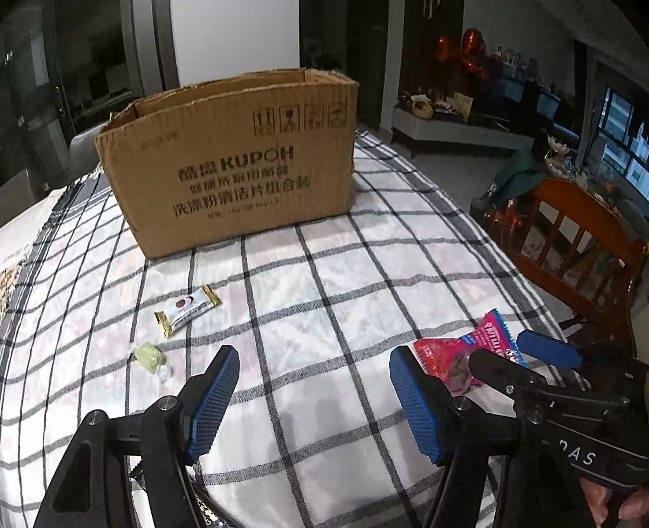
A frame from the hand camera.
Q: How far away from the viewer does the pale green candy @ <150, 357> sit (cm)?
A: 17.0 centimeters.
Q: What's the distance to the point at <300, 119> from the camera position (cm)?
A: 20.6 centimeters.
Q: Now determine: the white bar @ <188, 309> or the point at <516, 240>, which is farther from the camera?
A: The point at <516, 240>.
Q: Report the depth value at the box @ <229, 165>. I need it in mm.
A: 214 millimeters.
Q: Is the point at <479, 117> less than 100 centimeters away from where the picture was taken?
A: No.
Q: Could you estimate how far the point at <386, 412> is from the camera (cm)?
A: 16.0 centimeters.
